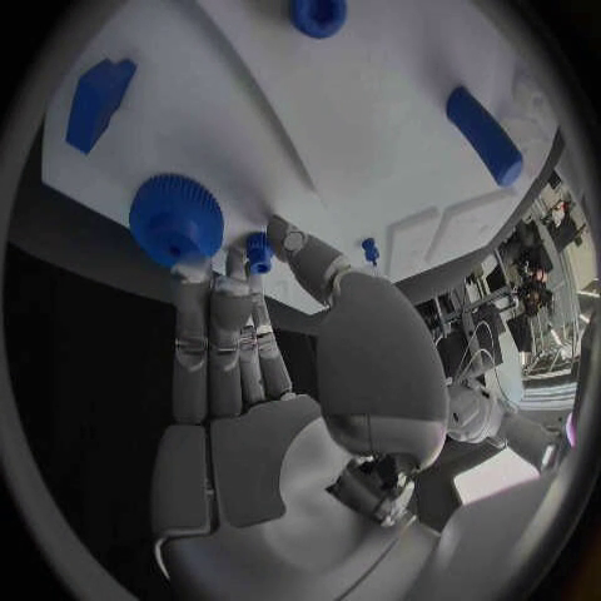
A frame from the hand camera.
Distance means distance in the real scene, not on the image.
The point at (410,282) is how far from the point at (437,239)? No need to be exact.
Answer: 0.17 m.
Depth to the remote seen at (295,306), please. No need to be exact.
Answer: Not visible.
whether the point at (237,193) is farther from the viewer than the small blue peg seen at (259,251)
Return a boolean.
Answer: False
